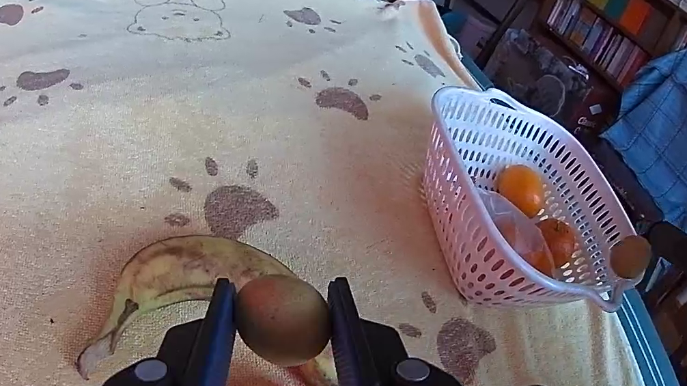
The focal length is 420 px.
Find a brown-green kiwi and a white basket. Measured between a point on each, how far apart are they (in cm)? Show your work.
Brown-green kiwi: pixel (283, 320), depth ≈ 10.9 cm
White basket: pixel (484, 136), depth ≈ 30.2 cm
Gap across the image ≈ 17.5 cm
Depth gap = 30.2 - 10.9 = 19.3 cm
Distance = sqrt(gap across the image^2 + depth gap^2) = sqrt(17.5^2 + 19.3^2) = 26.1 cm
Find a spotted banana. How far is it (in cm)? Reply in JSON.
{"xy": [184, 269], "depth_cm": 18.7}
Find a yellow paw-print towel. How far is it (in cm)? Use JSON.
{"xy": [81, 143], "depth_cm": 24.3}
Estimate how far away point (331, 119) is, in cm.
32.4
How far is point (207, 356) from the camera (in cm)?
8.4
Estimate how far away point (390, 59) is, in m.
0.418
